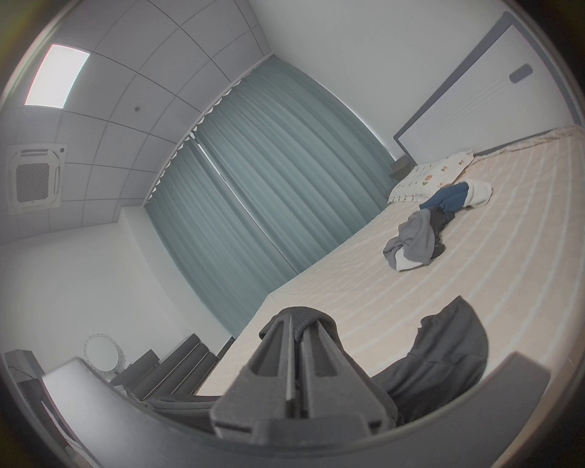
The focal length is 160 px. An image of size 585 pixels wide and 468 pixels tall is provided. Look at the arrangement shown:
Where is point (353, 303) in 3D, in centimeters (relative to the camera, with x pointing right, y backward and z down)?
(22.9, -53.4, 25.4)

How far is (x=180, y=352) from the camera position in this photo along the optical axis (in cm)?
148.1

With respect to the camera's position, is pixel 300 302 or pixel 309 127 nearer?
pixel 300 302

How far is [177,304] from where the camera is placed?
1892 mm

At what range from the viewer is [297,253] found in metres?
1.815

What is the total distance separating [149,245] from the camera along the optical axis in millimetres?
2019

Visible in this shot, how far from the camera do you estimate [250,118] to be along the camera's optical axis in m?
1.678

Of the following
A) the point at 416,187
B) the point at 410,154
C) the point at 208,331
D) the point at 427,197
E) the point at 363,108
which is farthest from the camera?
the point at 208,331

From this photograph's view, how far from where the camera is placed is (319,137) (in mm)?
1580

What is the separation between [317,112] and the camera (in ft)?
5.034

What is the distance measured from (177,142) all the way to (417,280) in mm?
2984

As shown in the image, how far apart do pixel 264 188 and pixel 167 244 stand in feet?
6.502

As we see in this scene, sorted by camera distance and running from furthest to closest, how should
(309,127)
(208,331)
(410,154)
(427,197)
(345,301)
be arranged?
(208,331) > (309,127) > (410,154) > (427,197) > (345,301)

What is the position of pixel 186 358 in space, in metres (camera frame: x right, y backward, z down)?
(-1.379, -1.477, 1.620)

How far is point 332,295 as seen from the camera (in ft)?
2.302

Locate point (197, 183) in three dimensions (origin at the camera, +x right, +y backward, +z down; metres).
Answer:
(-1.310, -1.948, -0.709)

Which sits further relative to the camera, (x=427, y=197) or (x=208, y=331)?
(x=208, y=331)

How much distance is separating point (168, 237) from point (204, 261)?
84.2cm

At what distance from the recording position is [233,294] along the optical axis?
2094mm

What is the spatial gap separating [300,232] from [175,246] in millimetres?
2053

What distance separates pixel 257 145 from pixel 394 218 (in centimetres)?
165.5

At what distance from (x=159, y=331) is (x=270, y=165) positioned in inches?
107.05

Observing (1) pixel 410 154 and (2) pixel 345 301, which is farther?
(1) pixel 410 154
